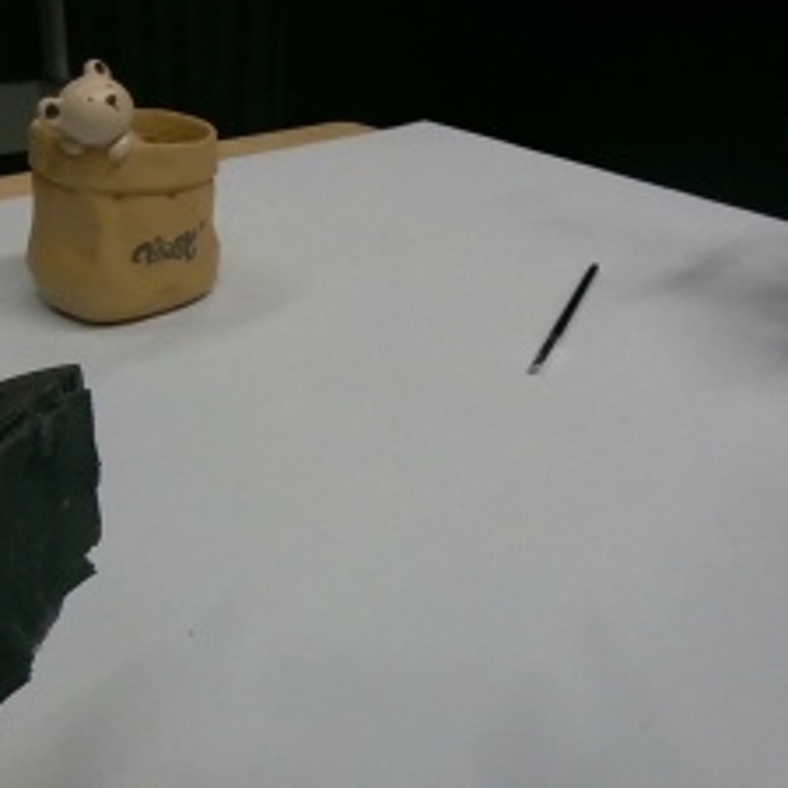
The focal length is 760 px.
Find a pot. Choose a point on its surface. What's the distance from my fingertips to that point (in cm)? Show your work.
Where the fingertips would meet: at (460, 422), depth ≈ 11.4 cm
Pot: at (127, 215), depth ≈ 31.4 cm
Forward = object depth - fingertip depth = 31.4 - 11.4 = 20.0 cm
Right of the fingertips ≈ -12.0 cm
Down from the fingertips ≈ -7.2 cm
Straight-line distance = √(forward² + right² + down²) = √(20.0² + (-12.0)² + (-7.2)²) = 24.4 cm
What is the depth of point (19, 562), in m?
0.07
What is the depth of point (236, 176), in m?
0.54
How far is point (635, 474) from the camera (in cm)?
28.7
